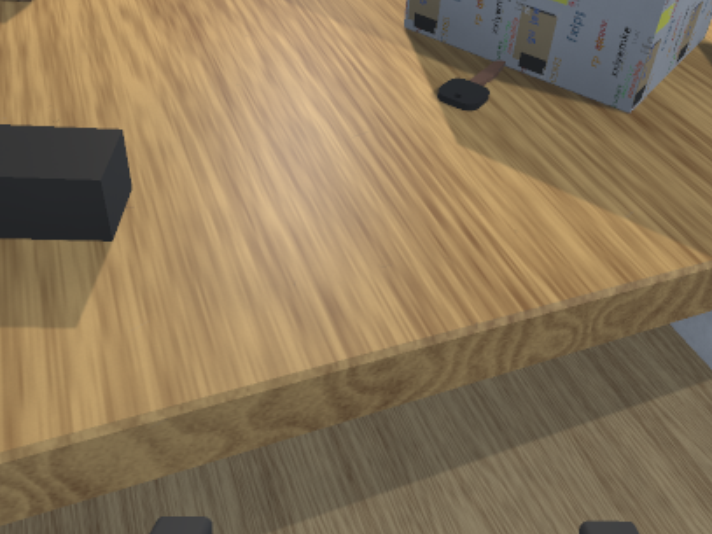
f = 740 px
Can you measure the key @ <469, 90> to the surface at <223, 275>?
Best guess: 6.3 inches.
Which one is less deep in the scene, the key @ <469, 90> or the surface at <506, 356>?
I'd say the surface at <506, 356>.
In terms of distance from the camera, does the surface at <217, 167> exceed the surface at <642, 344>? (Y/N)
N.
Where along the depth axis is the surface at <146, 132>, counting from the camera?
Approximately 12.1 inches.
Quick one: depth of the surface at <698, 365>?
58.3 inches, roughly.
